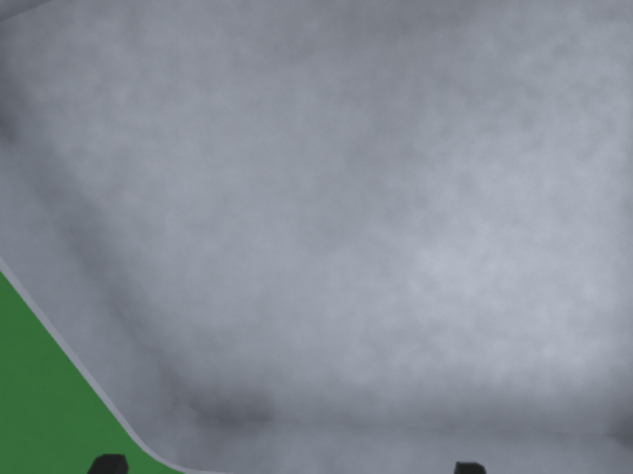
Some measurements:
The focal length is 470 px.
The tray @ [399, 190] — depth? 19.9cm
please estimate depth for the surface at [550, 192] 18.1cm
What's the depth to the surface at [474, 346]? 22.9cm
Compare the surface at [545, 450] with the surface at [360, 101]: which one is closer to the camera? the surface at [360, 101]
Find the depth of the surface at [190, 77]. 20.0cm
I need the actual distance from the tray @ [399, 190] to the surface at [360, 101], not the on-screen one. 3.9cm
